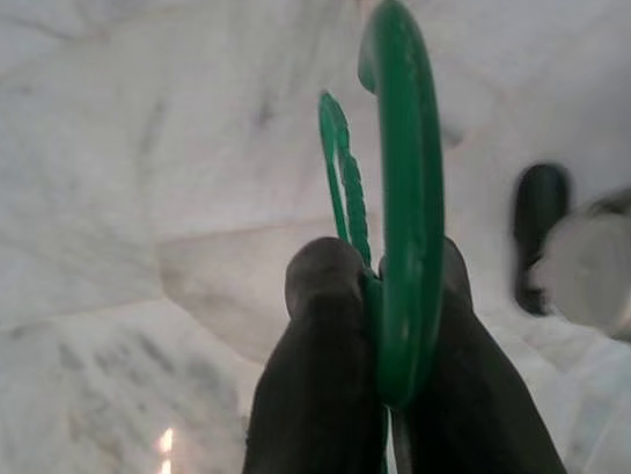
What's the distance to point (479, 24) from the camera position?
21.5 in
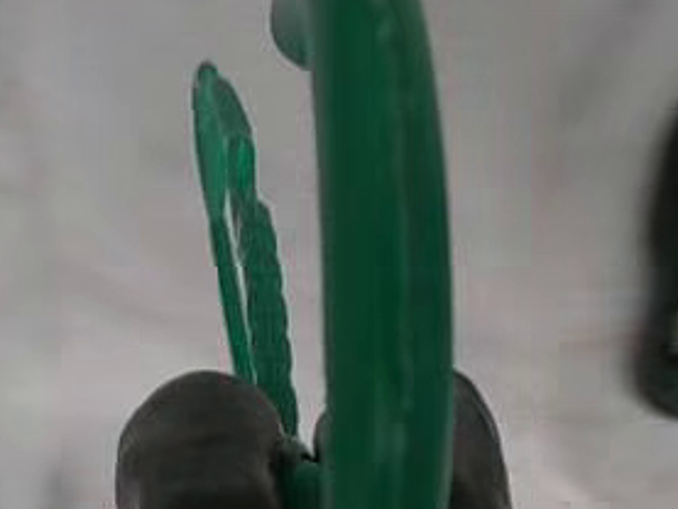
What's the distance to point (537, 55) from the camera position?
23.4 in
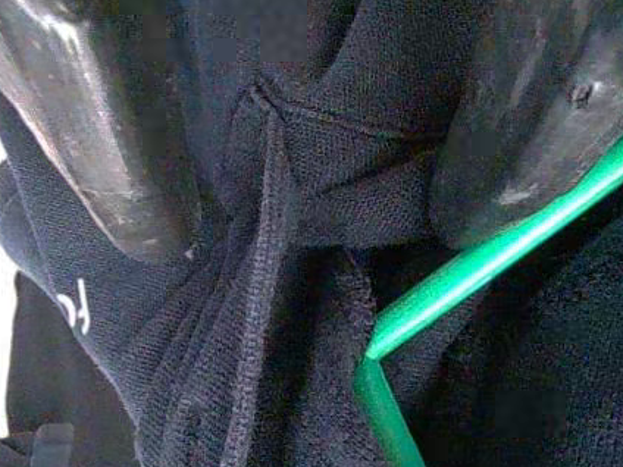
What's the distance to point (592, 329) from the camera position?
3.7 in
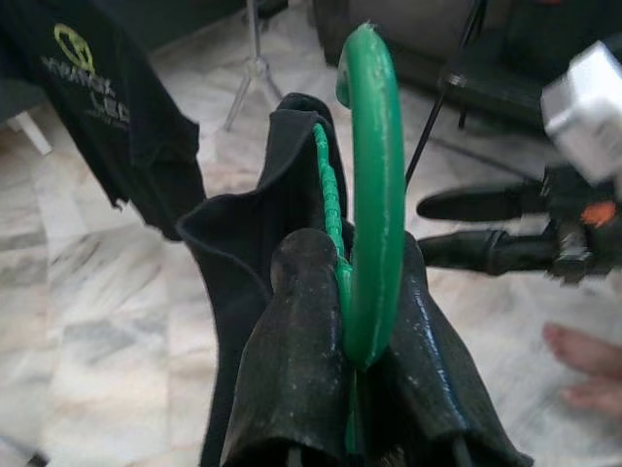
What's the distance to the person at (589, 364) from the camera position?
32.1 in
